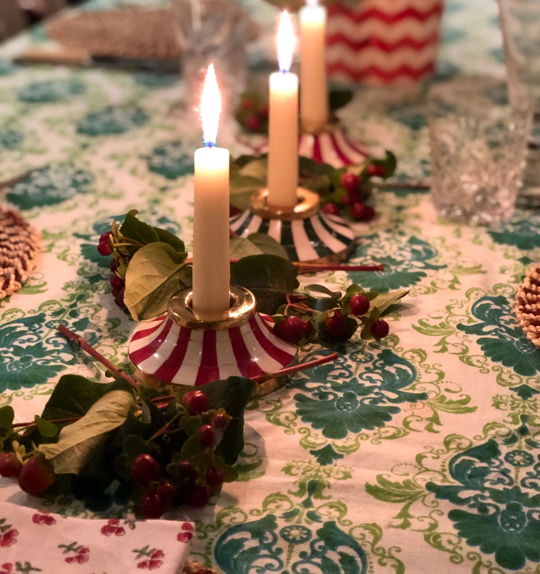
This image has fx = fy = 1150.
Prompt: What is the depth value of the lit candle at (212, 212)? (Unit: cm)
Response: The lit candle at (212, 212) appears at a camera distance of 67.4 cm.

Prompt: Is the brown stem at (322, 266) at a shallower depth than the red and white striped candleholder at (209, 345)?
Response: nope

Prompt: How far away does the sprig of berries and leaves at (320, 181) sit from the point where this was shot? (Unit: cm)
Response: Along the camera's viewing axis, the sprig of berries and leaves at (320, 181) is 90.5 cm out.

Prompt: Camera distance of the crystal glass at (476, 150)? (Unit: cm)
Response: From the viewpoint of this photo, the crystal glass at (476, 150) is 91.9 cm away.

